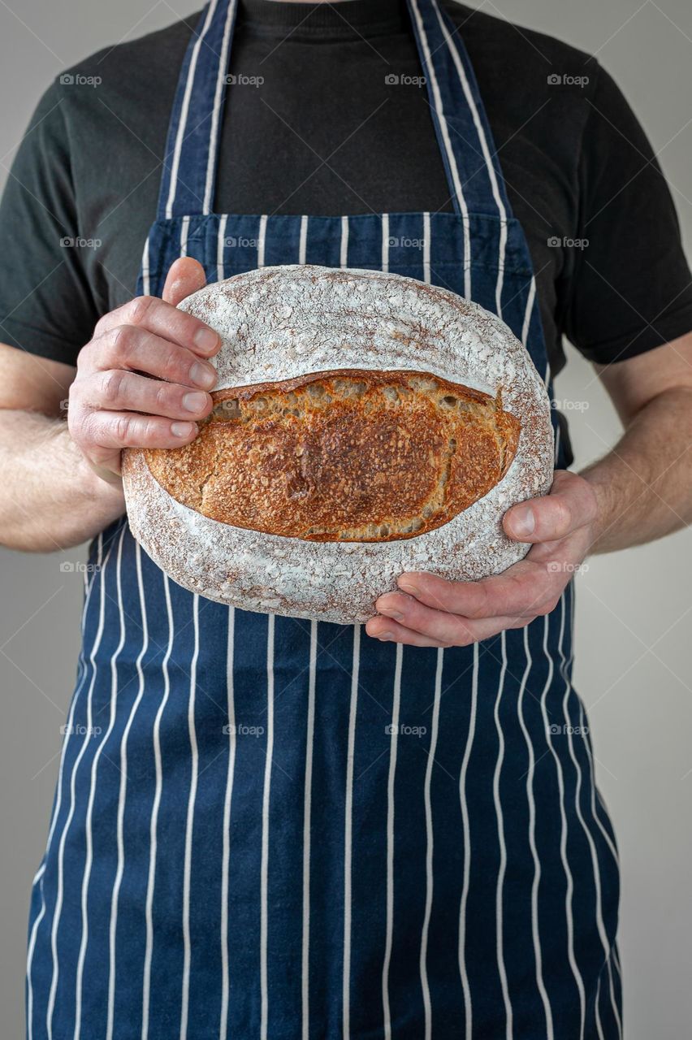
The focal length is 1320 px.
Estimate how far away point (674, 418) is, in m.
1.06
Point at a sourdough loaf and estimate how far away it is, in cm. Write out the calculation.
Position in the image: (344, 443)
Opposite edges: (132, 530), (534, 368)
Size in pixels = √((534 - 132)² + (530 - 368)²) = 433 px
Physical size ≈ 27.5 cm
Depth = focal length × physical size / size in pixels = 1320 × 27.5 / 433 = 83.8 cm
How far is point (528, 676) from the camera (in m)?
1.00
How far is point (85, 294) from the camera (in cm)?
105.9
